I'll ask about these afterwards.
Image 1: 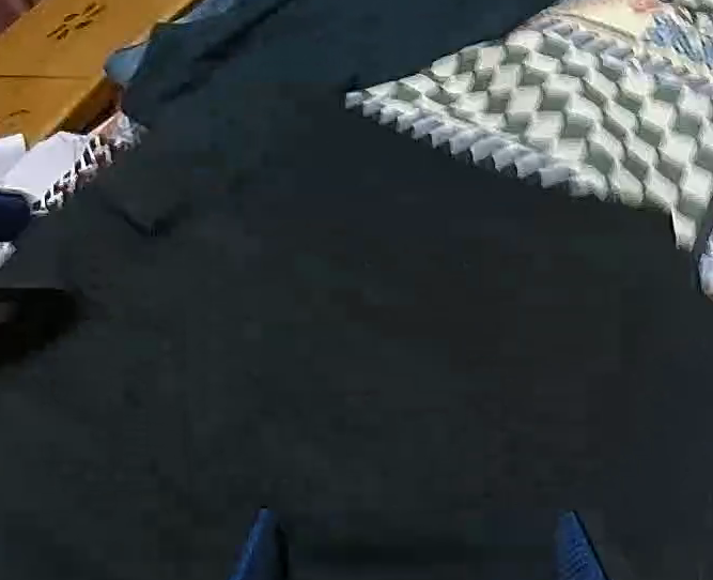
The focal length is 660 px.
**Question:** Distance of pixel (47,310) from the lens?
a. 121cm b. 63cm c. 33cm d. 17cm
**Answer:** d

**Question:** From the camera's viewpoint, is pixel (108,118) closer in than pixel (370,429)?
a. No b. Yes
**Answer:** a

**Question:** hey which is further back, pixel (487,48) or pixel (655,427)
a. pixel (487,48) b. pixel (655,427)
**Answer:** a

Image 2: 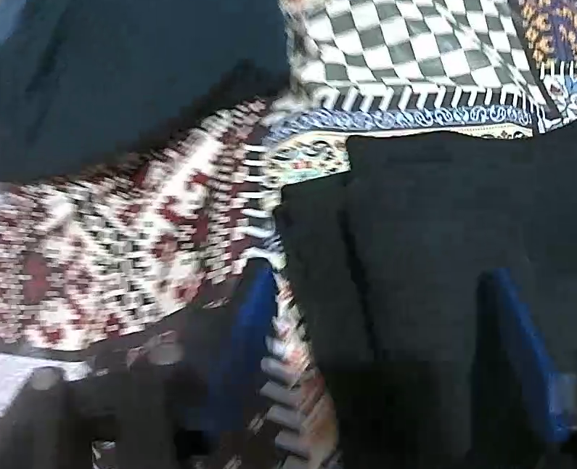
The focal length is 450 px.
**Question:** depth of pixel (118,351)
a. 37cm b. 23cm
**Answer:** b

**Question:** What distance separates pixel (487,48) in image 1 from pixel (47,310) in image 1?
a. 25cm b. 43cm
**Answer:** a

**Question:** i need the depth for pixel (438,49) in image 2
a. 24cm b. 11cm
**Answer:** a

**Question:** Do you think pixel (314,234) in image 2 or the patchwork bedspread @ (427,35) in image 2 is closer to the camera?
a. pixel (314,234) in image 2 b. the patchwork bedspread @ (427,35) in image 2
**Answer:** a

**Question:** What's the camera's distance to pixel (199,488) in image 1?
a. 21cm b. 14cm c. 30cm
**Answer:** b

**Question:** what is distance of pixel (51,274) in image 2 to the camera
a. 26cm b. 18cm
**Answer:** a

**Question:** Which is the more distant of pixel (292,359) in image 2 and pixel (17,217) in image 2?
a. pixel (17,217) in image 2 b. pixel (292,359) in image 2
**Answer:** a

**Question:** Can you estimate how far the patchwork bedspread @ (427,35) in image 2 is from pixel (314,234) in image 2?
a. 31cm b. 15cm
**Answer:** b

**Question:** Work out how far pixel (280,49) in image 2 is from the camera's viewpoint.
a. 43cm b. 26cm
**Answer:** b

